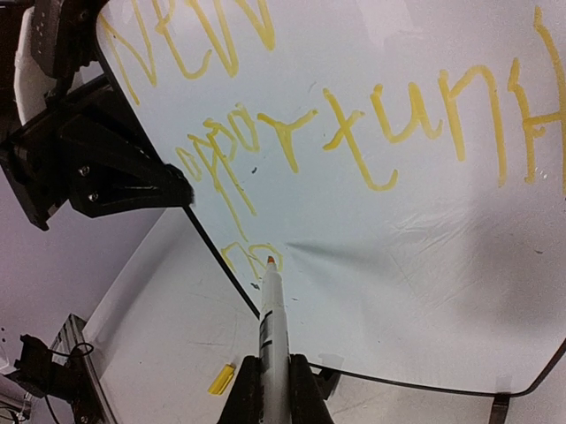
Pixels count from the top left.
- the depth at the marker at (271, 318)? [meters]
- Approx. 0.110 m.
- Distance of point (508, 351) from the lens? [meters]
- Approx. 0.123 m.
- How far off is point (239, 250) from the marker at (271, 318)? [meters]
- Approx. 0.067 m.
